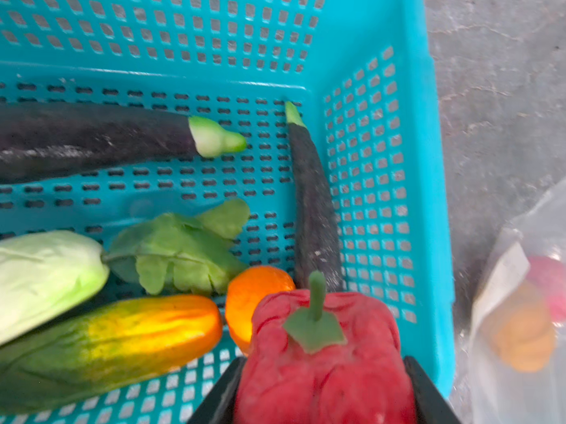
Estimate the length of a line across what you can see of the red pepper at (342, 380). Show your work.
Physical span ≈ 4.8 cm
Opposite edges: (241, 380), (410, 380)
Apparent span = 410 - 241 = 169 px
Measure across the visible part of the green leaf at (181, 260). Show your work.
Physical span ≈ 5.2 cm
Opposite edges: (171, 212), (188, 292)
Apparent span = sqrt((188 - 171)^2 + (292 - 212)^2) = 82 px
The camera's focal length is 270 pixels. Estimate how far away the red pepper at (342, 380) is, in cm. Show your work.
Distance from the camera = focal length * physical span / apparent span = 270 * 4.8 / 169 = 7.7 cm
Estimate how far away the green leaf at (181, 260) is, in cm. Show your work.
Distance from the camera = focal length * physical span / apparent span = 270 * 5.2 / 82 = 17.1 cm
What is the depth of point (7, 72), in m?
0.18
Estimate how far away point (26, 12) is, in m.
0.15
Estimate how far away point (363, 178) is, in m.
0.20
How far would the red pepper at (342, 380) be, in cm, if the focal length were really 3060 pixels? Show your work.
Distance from the camera = focal length * physical span / apparent span = 3060 * 4.8 / 169 = 86.9 cm
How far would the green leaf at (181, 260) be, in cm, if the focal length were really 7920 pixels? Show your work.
Distance from the camera = focal length * physical span / apparent span = 7920 * 5.2 / 82 = 502.2 cm
